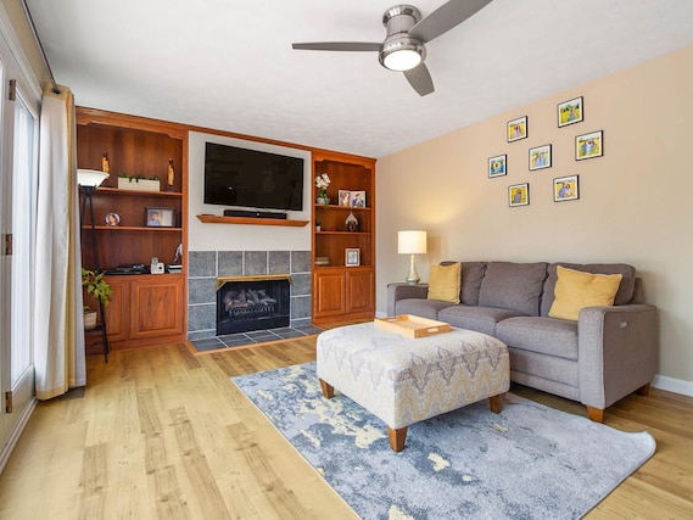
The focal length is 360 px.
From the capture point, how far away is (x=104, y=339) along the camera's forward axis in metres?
3.38

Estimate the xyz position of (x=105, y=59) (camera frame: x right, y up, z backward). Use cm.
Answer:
(-179, 150, -276)

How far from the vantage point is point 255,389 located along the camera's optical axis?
8.76ft

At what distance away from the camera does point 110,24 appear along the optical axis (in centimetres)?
234

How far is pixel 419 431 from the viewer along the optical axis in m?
1.99

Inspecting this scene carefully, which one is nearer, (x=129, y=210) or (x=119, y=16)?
(x=119, y=16)

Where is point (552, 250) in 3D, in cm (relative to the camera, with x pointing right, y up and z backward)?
(193, 9, -325)

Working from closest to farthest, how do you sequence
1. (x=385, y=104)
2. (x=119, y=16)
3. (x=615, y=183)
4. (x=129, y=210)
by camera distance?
(x=119, y=16)
(x=615, y=183)
(x=385, y=104)
(x=129, y=210)

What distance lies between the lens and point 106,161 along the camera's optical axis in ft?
12.8

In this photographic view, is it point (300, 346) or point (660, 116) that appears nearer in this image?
point (660, 116)

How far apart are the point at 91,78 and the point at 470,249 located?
392 cm

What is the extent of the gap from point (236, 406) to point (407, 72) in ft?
8.20

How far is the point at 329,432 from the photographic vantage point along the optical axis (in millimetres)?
2006

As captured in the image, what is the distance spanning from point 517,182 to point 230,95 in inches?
114

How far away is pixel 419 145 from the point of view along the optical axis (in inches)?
186

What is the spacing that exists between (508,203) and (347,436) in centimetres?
282

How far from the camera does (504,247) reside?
3670 millimetres

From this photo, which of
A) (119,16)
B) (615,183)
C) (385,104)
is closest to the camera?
(119,16)

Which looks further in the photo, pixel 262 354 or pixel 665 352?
pixel 262 354

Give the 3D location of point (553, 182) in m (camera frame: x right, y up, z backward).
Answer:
(1.93, 0.72, -3.23)

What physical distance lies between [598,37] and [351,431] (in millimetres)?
2988

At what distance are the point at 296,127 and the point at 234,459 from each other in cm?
346

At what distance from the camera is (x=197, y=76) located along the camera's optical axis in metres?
2.98
